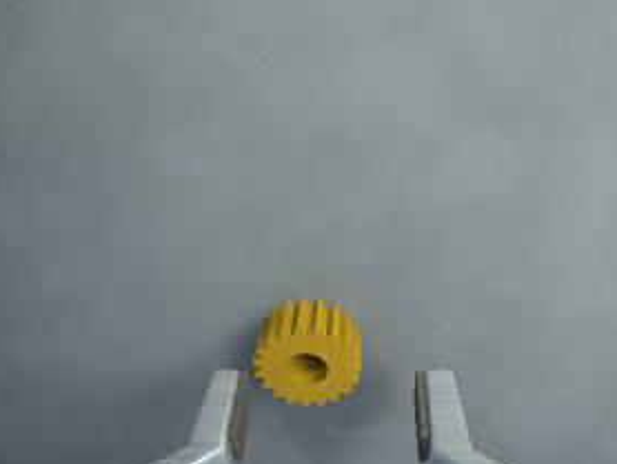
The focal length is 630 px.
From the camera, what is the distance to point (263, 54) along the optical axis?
0.124 meters

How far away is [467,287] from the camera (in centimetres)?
14.8

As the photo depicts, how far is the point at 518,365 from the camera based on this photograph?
0.160 m

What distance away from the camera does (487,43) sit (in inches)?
4.66

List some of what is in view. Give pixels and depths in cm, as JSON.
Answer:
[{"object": "gear", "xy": [314, 336], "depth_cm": 14.4}]

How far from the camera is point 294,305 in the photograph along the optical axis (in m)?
0.154

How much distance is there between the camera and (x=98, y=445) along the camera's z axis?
0.190 metres
